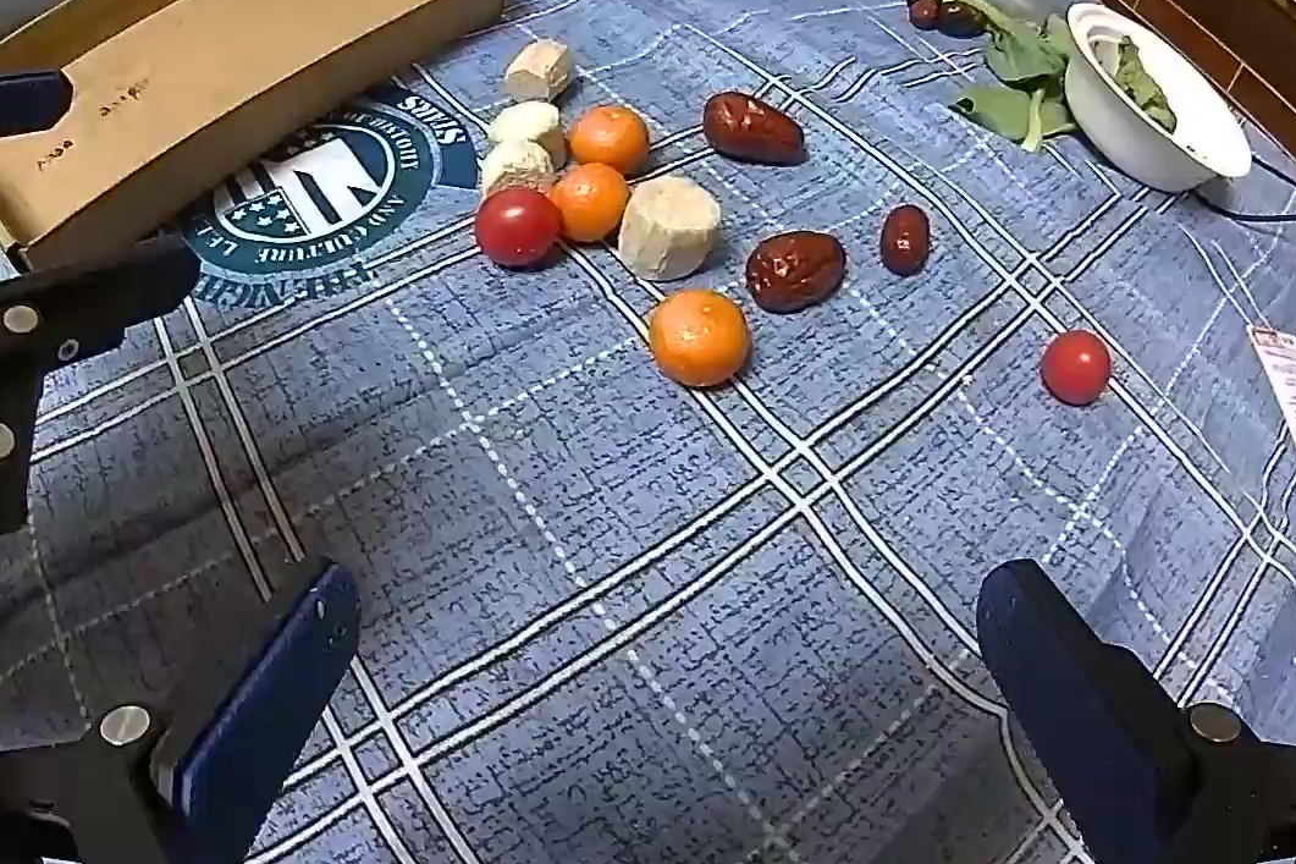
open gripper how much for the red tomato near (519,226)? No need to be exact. It measures about 32 mm.
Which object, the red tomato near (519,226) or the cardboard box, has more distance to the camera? I think the cardboard box.
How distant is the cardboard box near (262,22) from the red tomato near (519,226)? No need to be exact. Around 268 mm.
